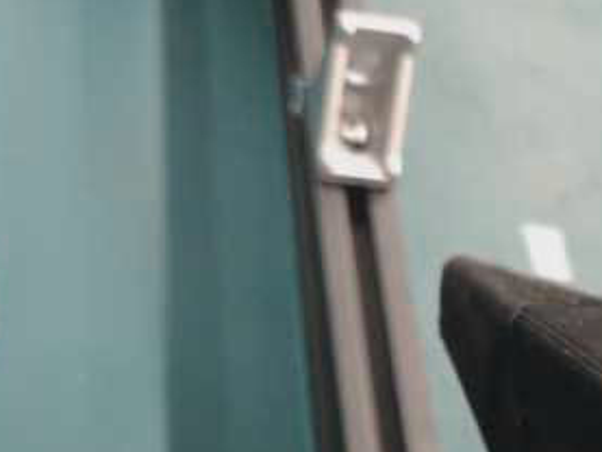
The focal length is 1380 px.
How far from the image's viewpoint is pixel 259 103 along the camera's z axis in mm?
381

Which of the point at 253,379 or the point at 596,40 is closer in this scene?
the point at 253,379

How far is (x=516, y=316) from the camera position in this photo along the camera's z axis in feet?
0.476

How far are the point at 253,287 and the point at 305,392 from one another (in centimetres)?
3.1

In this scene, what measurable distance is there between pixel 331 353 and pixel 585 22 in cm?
20.6

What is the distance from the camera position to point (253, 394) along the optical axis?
0.317 meters

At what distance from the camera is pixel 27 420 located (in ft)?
0.966

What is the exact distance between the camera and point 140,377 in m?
0.311

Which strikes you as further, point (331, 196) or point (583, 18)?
point (583, 18)

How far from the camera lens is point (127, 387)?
0.308 m

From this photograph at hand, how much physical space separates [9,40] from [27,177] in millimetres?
49

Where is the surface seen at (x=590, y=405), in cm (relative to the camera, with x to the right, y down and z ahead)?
(2.6, 1.6, 12.6)

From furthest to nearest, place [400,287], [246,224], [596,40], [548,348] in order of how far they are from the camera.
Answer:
1. [596,40]
2. [246,224]
3. [400,287]
4. [548,348]

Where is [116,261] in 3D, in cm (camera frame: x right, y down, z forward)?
(-4.4, 0.9, 33.0)

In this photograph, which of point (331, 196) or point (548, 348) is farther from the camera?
point (331, 196)

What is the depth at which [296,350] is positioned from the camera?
0.329m

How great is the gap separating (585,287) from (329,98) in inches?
3.91

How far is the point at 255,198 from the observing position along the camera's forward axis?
357mm

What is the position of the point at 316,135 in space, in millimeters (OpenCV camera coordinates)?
(3, -21, 321)

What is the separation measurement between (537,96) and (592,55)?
0.033 metres

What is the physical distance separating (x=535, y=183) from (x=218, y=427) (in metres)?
0.133

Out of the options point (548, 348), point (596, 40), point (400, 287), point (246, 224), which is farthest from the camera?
point (596, 40)

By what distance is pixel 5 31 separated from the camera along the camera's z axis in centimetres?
37.0
